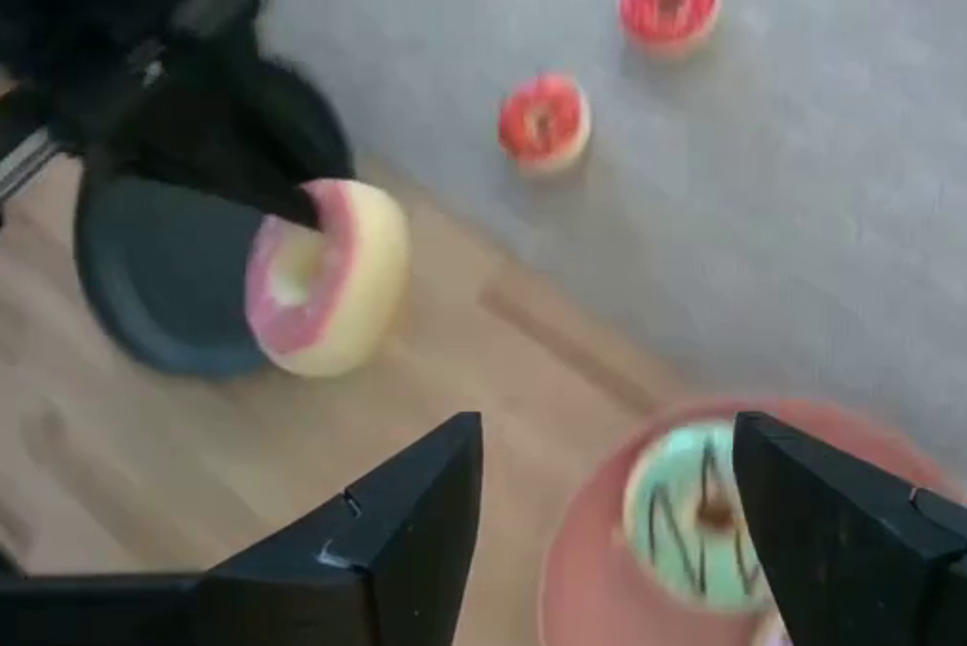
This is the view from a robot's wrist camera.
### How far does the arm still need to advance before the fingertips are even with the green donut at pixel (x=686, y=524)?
About 4.9 inches

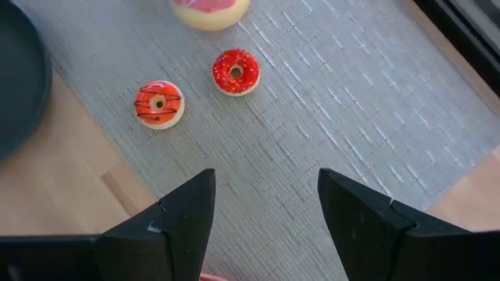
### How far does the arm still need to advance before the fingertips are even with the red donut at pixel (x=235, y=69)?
About 7.5 inches

